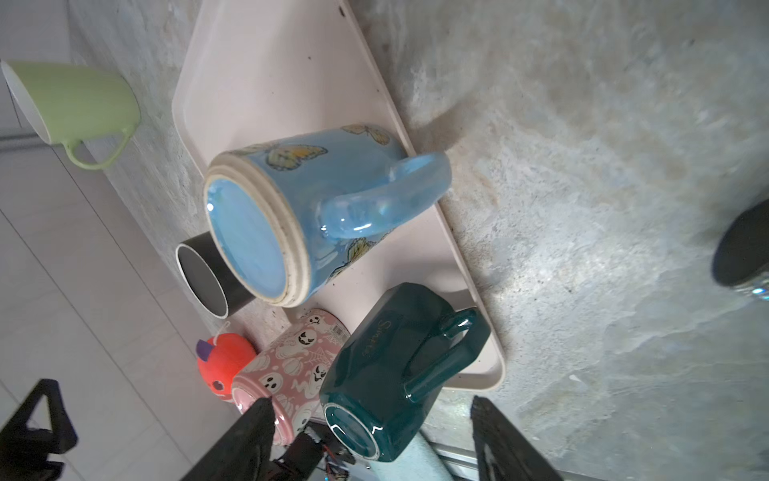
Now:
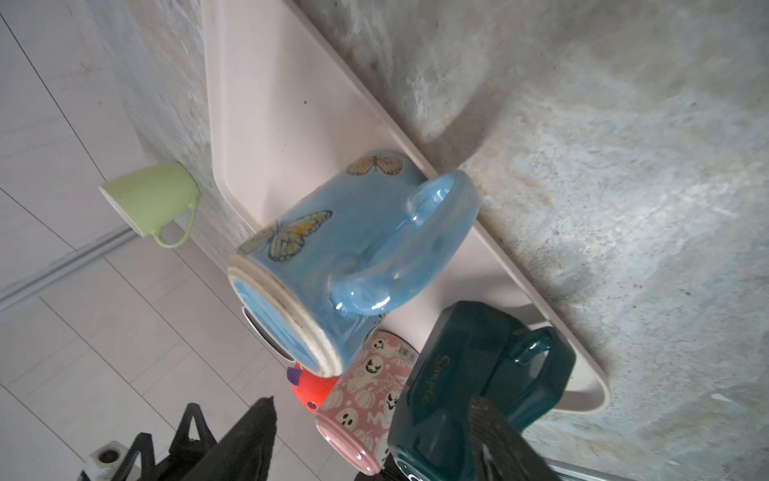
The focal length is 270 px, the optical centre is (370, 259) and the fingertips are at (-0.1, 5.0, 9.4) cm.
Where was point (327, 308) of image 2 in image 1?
[313, 225]
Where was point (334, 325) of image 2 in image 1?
[314, 246]
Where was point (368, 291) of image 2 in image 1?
[355, 212]
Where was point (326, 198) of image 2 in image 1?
[322, 139]
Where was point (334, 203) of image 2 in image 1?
[328, 145]
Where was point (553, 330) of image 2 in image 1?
[477, 310]
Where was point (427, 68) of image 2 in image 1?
[430, 65]
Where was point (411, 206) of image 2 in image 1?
[393, 173]
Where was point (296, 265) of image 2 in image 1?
[291, 178]
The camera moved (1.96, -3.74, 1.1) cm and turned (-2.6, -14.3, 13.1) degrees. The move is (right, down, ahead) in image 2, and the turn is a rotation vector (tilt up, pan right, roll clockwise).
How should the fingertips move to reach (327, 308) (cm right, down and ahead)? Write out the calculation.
Match in image 1: (313, 225)
Lens distortion: small
With the camera's turn undone = (313, 225) rotated by (2.6, 14.3, -13.1) degrees = (373, 219)
Parallax in y = 219 - 308 = -89 px
Pixels from centre = 219 - 259 = -40 px
Depth = (focal length * move down - pixels from centre * move ahead) / parallax = (270 * (-3.74) - (-40) * 1.1) / (-89) = (-1009.8 - (-44)) / (-89) = -965.8 / (-89) = 10.9 cm
Right of the camera: about -1.7 cm
Down from the camera: about 1.8 cm
Offset = (right, down, depth) - fingertips = (-1.7, 1.8, 10.9) - (-0.1, 5.0, 9.4) = (-1.6, -3.2, 1.5) cm
Between the fingers? no
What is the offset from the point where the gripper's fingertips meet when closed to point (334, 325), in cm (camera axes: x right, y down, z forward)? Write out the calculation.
Match in image 1: (314, 246)
Lens distortion: small
With the camera's turn undone = (314, 246) rotated by (2.6, 14.3, -13.1) degrees = (379, 239)
Parallax in y = 239 - 325 = -86 px
Pixels from centre = 239 - 259 = -20 px
Depth = (focal length * move down - pixels from centre * move ahead) / parallax = (270 * (-3.74) - (-20) * 1.1) / (-86) = (-1009.8 - (-22)) / (-86) = -987.8 / (-86) = 11.5 cm
Right of the camera: about -1.5 cm
Down from the camera: about 2.6 cm
Offset = (right, down, depth) - fingertips = (-1.5, 2.6, 11.5) - (-0.1, 5.0, 9.4) = (-1.4, -2.4, 2.1) cm
Between the fingers? no
